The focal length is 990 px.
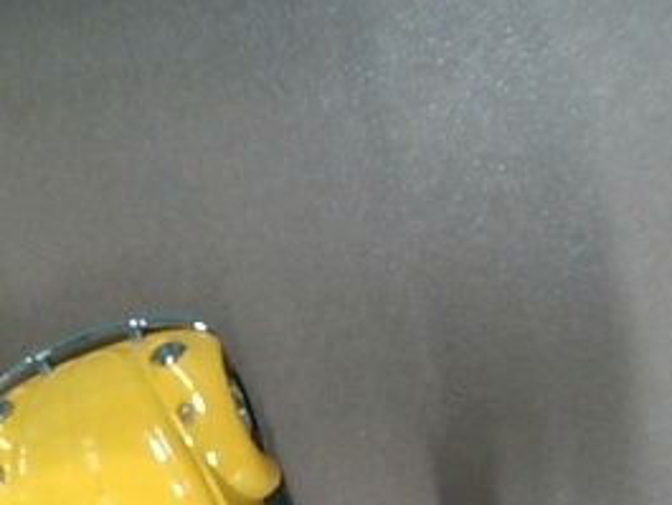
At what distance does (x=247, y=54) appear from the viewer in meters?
0.173

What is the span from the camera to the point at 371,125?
171 mm

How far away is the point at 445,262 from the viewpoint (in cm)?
17.1

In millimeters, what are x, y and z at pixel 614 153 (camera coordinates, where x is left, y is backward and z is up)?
(-46, -168, 16)

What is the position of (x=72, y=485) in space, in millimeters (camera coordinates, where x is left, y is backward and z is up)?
(40, -147, -36)

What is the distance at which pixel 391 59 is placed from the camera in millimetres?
171

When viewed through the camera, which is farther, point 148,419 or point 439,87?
point 439,87

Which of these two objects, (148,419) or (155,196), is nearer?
(148,419)

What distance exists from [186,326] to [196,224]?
0.018 meters

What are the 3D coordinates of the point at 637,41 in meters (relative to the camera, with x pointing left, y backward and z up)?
(-0.050, -0.168, 0.034)

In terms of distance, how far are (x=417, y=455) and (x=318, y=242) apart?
1.62 inches

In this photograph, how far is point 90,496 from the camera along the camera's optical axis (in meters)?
0.146

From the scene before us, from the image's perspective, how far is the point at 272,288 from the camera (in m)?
0.173

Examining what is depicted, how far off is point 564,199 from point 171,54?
7.2cm

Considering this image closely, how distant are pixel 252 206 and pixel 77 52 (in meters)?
0.042

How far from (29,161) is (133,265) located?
2.7 centimetres

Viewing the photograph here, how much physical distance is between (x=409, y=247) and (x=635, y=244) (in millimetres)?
38

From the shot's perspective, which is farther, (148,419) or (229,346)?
(229,346)

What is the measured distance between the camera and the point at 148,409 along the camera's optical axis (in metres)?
0.150

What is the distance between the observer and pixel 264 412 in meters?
0.174

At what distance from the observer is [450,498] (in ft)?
0.562
